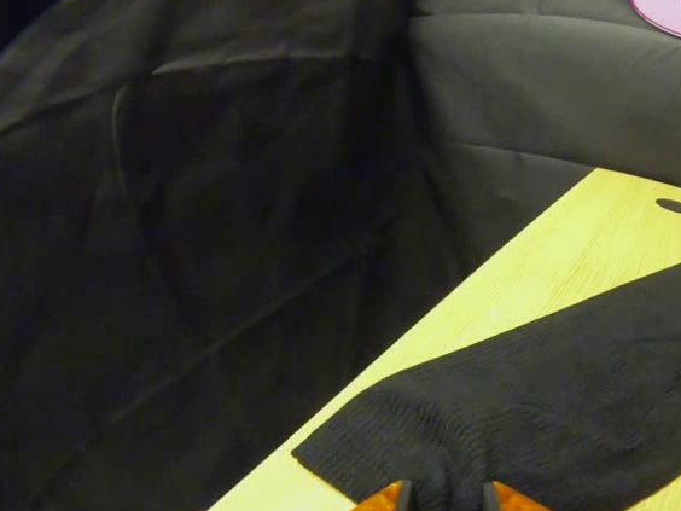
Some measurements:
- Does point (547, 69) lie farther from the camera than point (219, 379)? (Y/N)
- Y
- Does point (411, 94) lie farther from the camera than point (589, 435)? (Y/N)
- Y
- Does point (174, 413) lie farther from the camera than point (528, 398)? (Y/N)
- Y
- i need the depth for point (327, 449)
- 0.147 m
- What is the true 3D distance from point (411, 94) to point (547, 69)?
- 0.288 m
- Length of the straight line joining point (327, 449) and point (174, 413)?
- 0.325 m
